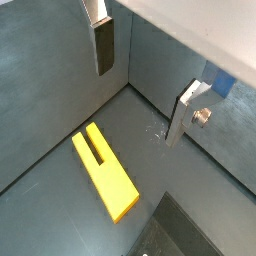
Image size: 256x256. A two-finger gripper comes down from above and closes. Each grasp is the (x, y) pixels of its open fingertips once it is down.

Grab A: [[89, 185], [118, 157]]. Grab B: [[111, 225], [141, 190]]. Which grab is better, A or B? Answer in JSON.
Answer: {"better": "A", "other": "off_balance"}

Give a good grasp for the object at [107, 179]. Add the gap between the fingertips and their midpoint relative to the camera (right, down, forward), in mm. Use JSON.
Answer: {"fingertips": [[86, 184], [118, 155]], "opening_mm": 75, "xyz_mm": [-42, 58, 302]}

